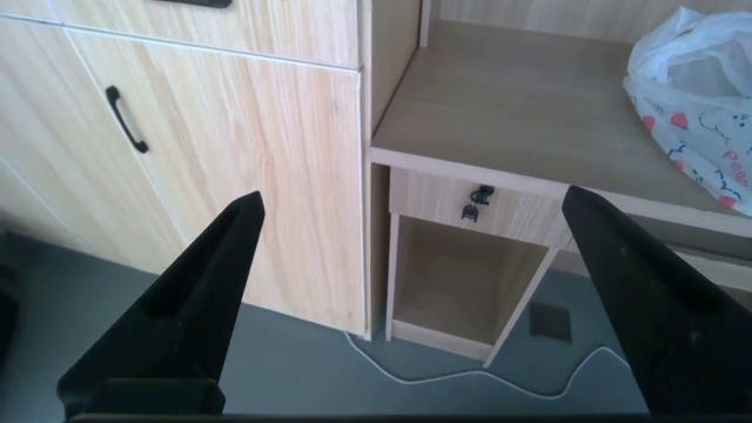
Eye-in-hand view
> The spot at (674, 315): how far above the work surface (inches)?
11.6
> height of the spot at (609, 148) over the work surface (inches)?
0.0
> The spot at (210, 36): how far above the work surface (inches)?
5.1
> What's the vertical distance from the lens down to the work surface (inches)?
14.5
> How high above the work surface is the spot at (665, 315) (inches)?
11.5
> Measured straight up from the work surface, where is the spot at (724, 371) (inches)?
11.7
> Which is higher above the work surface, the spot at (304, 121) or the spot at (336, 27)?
spot at (336, 27)
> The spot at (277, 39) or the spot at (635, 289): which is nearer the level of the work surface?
spot at (277, 39)
